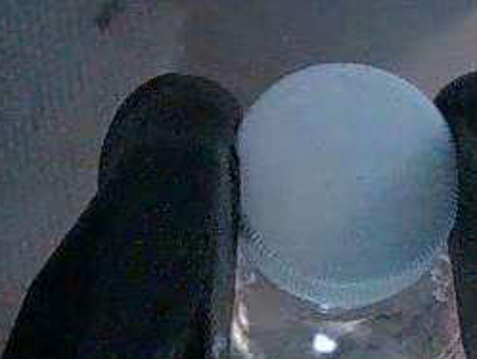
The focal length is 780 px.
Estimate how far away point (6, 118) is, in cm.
65.3
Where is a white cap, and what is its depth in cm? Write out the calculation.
Position in the image: (349, 181)
Endpoints: (341, 63), (356, 307)
Size in the image = √((356 - 341)² + (307 - 63)²) = 244 px
Real size ≈ 2.8 cm
Distance = focal length × real size / size in the image = 780 × 2.8 / 244 = 9.0 cm
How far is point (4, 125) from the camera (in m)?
0.653
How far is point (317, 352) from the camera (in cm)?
11.1
